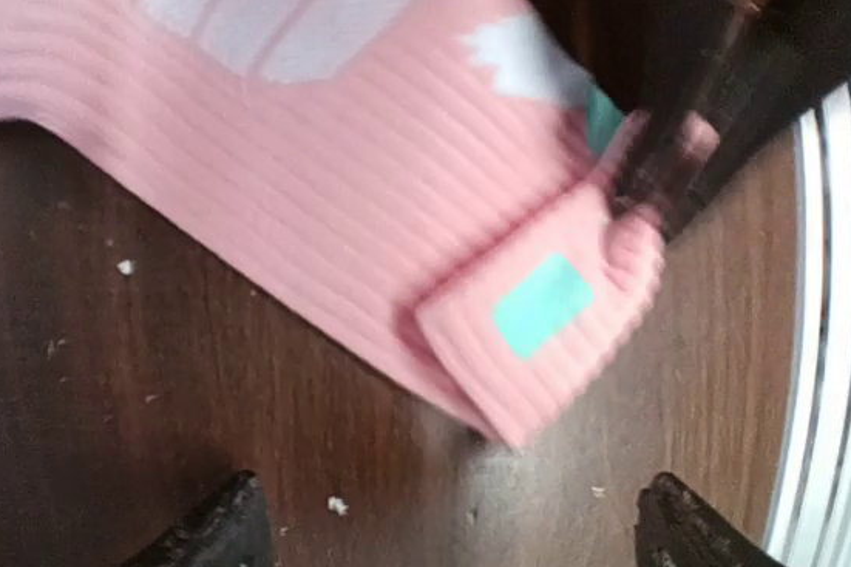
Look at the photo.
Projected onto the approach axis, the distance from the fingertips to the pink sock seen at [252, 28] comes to 1.8 inches.
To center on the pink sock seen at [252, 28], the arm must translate left.
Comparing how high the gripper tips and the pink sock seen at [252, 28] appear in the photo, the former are lower.
